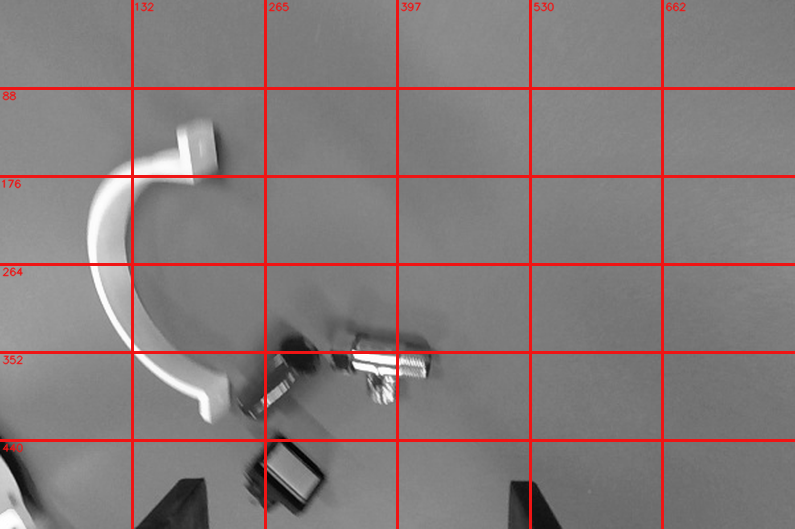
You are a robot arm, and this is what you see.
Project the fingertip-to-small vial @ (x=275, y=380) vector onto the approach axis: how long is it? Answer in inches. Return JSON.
{"estimate_in": 6.2}

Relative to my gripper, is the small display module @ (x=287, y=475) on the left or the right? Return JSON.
{"estimate": "left"}

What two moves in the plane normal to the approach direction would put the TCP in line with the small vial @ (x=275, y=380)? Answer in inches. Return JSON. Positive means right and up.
{"right_in": -2.4, "up_in": 0.3}

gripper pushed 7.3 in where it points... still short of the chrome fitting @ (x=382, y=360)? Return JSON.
{"estimate": false}

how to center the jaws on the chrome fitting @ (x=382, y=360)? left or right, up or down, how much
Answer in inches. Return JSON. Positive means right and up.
{"right_in": 0.2, "up_in": 1.0}

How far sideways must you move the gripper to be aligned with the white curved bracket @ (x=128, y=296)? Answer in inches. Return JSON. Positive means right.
{"right_in": -6.9}

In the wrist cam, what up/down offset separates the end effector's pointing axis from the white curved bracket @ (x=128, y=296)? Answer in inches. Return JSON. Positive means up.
{"up_in": 2.3}

